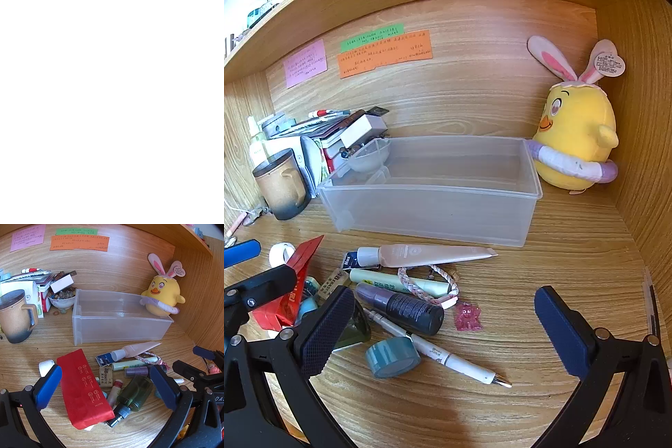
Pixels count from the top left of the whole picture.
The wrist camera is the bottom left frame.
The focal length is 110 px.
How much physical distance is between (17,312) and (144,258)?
0.48m

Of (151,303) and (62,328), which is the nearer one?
(62,328)

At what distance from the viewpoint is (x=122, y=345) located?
10.23 inches

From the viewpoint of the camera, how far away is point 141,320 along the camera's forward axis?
226 mm

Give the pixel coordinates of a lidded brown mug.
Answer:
(14, 316)

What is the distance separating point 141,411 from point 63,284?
380 mm

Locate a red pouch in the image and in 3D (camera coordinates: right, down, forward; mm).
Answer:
[83, 387], at (-38, 71, 130)

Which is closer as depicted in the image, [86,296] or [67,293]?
[67,293]

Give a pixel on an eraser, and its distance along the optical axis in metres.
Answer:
(105, 376), 0.178 metres

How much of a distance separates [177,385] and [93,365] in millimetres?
163

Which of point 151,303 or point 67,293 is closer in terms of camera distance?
point 67,293

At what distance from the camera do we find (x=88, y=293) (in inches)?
12.01

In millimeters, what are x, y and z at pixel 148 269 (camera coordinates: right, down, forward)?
(168, -295, 383)

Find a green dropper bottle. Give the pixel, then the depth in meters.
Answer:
(133, 391), 0.137 meters

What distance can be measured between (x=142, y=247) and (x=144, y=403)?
507mm

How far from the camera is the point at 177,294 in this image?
1.049 ft

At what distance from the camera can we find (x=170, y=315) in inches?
17.72

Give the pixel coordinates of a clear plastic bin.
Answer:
(120, 327)

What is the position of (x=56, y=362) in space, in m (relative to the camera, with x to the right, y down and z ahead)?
(-0.112, 0.054, 0.187)

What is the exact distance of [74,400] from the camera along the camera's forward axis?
0.11 metres

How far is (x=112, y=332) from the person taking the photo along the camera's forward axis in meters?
0.23

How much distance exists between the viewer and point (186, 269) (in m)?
0.30
